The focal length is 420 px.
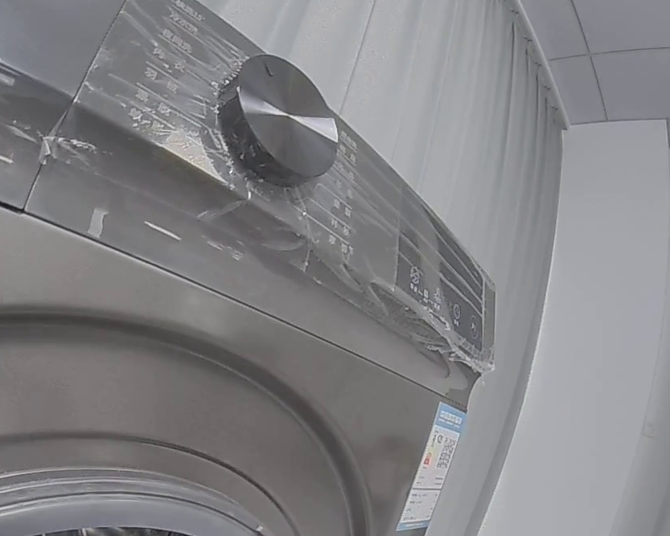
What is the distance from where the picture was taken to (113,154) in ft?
0.434

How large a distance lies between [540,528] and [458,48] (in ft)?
7.593

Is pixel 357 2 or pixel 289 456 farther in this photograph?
pixel 357 2

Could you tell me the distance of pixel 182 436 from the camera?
6.47 inches

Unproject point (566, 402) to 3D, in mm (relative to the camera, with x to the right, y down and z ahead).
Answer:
(1311, 674, 2145)

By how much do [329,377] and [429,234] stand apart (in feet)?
0.437

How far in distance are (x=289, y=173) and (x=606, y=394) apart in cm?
249.2

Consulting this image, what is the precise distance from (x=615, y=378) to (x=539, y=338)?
0.486m

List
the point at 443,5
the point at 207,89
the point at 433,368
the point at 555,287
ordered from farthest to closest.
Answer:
the point at 555,287, the point at 443,5, the point at 433,368, the point at 207,89

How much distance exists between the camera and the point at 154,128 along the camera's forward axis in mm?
141

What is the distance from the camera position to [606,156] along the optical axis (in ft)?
8.309

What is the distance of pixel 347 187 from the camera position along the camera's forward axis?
0.744ft

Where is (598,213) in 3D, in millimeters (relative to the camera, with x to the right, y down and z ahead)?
(1602, -386, 2440)

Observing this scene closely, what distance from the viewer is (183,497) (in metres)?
0.158

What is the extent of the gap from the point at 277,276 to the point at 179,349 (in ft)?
0.179

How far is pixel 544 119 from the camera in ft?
7.926

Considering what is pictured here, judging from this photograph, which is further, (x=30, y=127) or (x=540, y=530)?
(x=540, y=530)

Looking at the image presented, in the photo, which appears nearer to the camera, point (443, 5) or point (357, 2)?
point (357, 2)

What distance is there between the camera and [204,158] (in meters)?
0.155

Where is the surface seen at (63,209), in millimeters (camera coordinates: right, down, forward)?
(-87, -23, 121)

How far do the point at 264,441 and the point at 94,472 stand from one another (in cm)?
8.9

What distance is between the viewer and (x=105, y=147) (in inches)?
5.13

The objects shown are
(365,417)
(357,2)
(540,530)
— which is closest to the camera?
(365,417)
